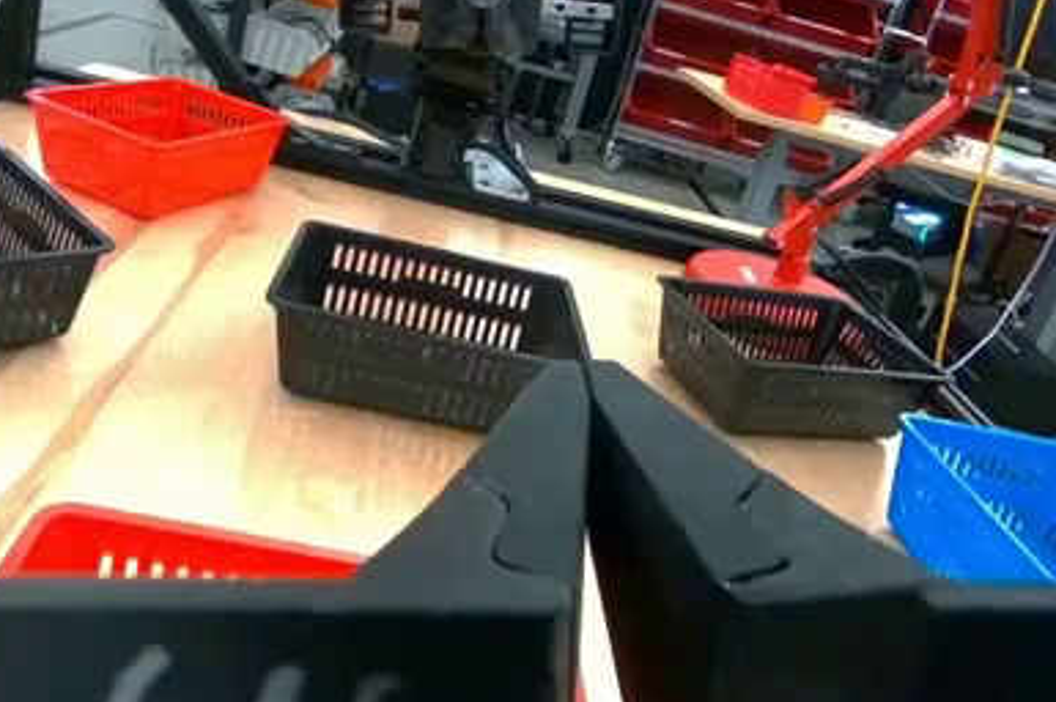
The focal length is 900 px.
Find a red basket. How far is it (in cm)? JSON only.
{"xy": [168, 160], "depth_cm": 55.4}
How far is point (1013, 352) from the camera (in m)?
2.838
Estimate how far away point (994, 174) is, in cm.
243.8
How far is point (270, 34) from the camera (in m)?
2.644
